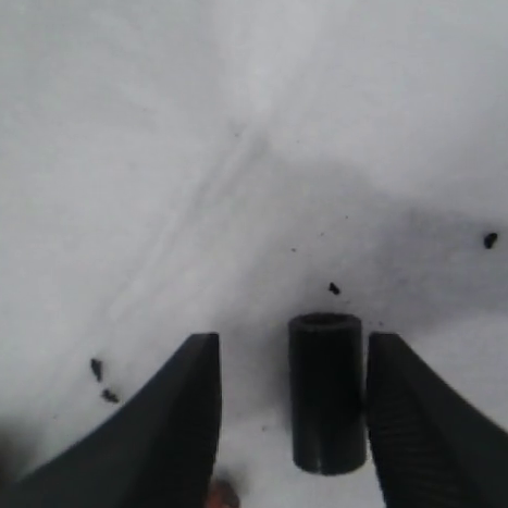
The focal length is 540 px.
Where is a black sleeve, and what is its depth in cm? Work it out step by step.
Location: (326, 394)
Endpoints: (324, 312), (330, 474)
Span in pixels = sqrt((330 - 324)^2 + (474 - 312)^2) = 162 px
Actual span: about 3.6 cm
Depth = focal length * actual span / span in pixels = 540 * 3.6 / 162 = 12.0 cm
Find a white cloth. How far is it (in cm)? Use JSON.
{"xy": [103, 151], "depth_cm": 13.0}
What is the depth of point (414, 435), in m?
0.08
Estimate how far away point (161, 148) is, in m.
0.13
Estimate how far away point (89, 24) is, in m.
0.13
